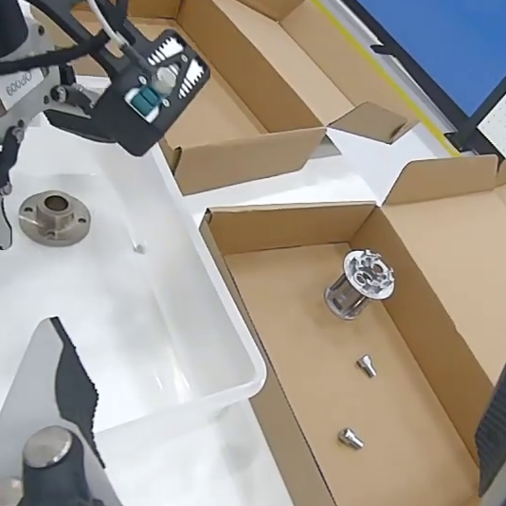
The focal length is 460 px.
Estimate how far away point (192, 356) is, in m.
0.36
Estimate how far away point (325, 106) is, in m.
0.67
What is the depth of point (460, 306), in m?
0.46
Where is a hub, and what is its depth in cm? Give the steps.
Pixel: (52, 215)
Edges: (54, 189), (54, 246)
Size in the image = 246 - 189 = 57 px
Actual size ≈ 4.8 cm
Distance = focal length × actual size / size in the image = 460 × 4.8 / 57 = 38.7 cm
